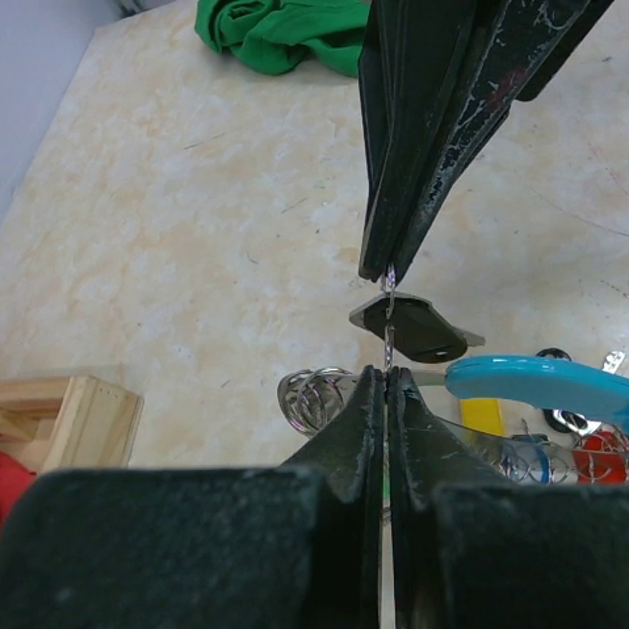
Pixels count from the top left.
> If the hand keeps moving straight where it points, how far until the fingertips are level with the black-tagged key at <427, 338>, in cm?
About 1.8 cm.
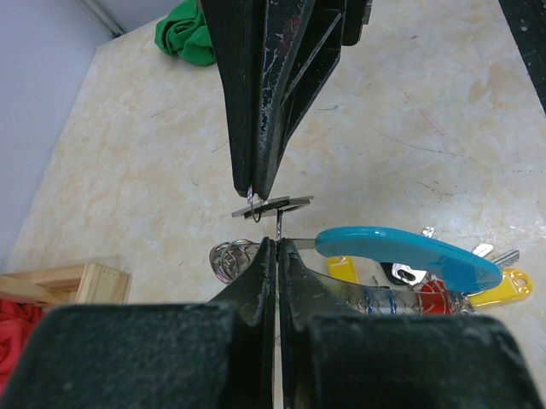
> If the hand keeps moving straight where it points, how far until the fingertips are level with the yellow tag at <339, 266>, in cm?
About 6.5 cm.
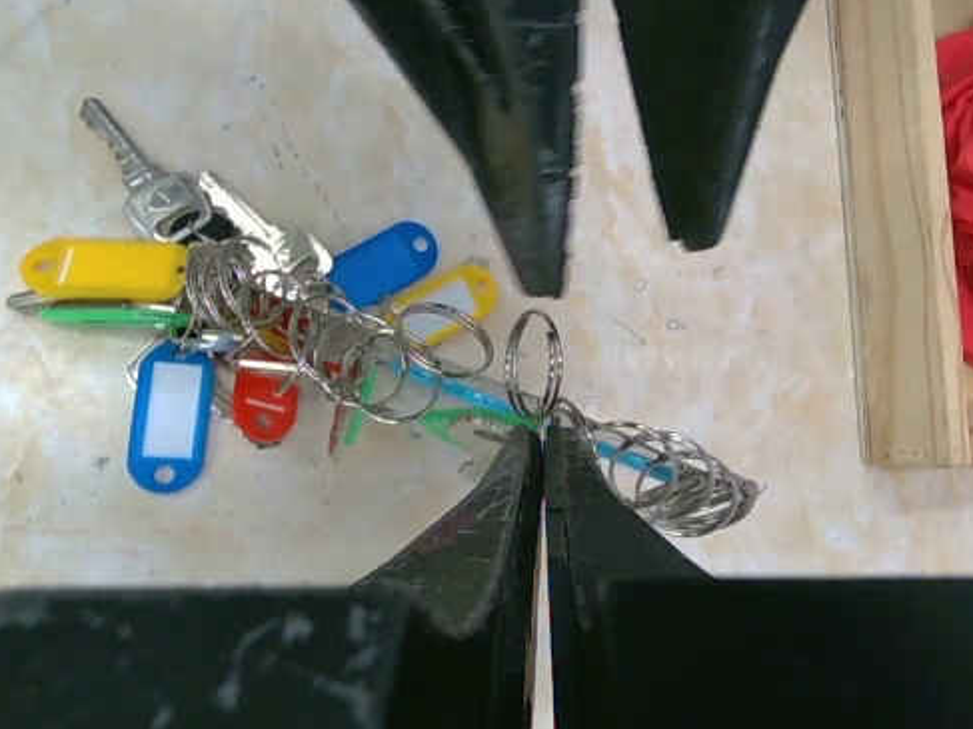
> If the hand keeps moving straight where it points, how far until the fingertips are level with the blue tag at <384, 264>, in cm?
About 12.4 cm.
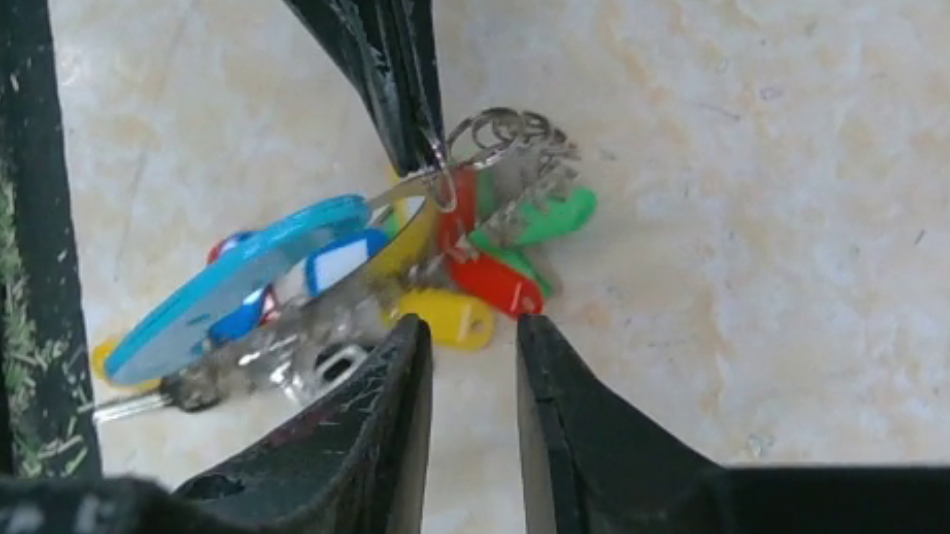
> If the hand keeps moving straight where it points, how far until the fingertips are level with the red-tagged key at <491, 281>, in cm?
About 11.0 cm.
